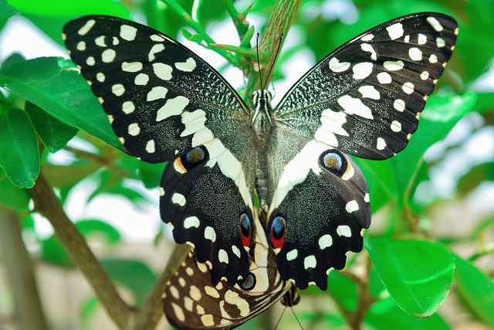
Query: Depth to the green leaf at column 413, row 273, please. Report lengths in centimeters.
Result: 23.3
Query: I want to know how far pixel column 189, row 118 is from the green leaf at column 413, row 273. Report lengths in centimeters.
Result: 7.1
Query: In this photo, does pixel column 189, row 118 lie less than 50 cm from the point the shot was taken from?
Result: yep
